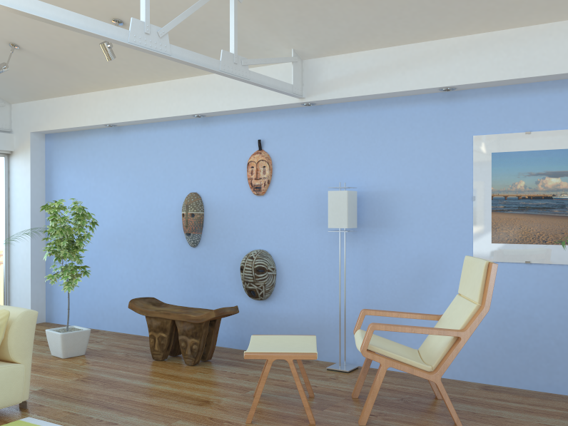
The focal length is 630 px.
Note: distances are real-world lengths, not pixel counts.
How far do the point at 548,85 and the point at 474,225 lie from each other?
1.12m

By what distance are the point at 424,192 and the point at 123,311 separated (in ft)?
11.5

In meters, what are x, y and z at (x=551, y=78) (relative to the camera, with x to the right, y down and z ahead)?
(1.85, -0.93, 4.38)

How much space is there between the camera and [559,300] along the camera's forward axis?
14.5 ft

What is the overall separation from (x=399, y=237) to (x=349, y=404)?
147cm

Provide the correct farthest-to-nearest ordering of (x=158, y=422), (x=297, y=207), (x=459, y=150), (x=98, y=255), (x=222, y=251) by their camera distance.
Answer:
(x=98, y=255) → (x=222, y=251) → (x=297, y=207) → (x=459, y=150) → (x=158, y=422)

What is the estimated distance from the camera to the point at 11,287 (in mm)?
7401

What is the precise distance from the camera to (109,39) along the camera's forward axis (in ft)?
11.5

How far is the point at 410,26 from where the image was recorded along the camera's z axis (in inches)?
181

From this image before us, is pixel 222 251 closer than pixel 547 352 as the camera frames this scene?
No

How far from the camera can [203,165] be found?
6.13 meters

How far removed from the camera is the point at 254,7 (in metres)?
4.75

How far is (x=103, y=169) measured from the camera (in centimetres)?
686

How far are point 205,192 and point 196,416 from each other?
263 cm

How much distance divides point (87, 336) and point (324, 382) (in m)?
2.25

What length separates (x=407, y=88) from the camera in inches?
190

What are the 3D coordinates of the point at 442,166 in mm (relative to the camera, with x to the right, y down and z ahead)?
(1215, -357, 4877)

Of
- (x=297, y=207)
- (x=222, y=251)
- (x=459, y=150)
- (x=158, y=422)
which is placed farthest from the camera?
(x=222, y=251)

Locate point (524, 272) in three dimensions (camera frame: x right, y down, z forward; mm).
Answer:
(1730, 431, 4554)

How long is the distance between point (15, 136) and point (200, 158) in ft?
8.68

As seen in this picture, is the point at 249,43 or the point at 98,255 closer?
the point at 249,43

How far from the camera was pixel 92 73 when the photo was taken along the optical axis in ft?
20.5
